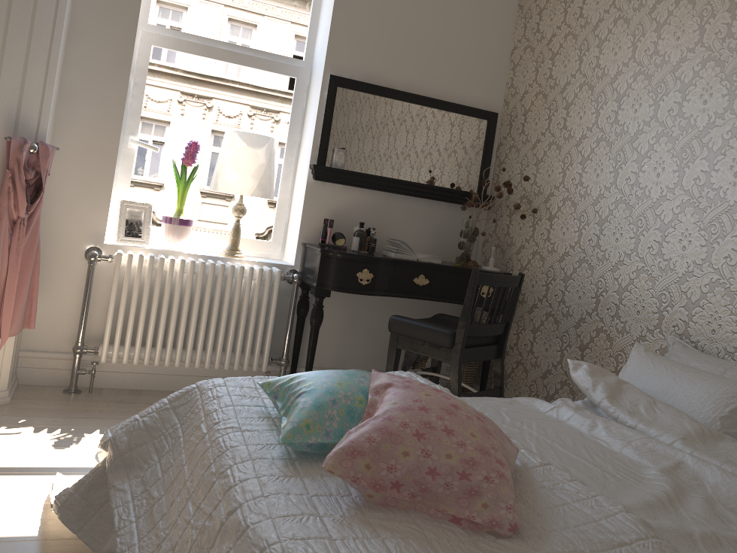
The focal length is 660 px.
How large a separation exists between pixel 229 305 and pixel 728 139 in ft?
7.77

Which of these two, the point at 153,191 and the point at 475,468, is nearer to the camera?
the point at 475,468

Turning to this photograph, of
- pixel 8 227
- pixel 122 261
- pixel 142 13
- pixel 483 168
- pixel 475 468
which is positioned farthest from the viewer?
pixel 483 168

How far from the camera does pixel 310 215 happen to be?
11.7ft

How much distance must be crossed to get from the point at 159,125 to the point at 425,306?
5.84 ft

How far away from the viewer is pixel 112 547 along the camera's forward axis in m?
1.68

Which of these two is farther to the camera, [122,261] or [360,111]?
[360,111]

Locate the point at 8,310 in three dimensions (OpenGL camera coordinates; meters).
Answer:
(-1.46, -0.14, -2.74)

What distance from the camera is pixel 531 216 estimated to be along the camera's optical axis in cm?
352

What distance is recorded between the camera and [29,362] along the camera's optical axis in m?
3.16

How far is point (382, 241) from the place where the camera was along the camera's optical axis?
146 inches

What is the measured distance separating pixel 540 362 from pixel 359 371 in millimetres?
1937

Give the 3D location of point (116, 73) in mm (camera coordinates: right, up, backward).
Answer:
(-1209, 970, -3110)

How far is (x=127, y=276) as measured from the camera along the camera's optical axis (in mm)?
3109

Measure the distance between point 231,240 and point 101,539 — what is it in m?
1.95

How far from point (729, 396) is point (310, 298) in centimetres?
214

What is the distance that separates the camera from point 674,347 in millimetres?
2457

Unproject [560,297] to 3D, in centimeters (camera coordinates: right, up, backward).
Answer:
(93, -10, -324)

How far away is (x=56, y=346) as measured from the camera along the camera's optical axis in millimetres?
3197

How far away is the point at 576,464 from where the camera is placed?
66.3 inches

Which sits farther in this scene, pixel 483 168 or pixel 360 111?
pixel 483 168

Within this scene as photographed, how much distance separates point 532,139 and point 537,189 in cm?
29

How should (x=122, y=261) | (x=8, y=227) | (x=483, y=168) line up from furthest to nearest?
(x=483, y=168)
(x=122, y=261)
(x=8, y=227)
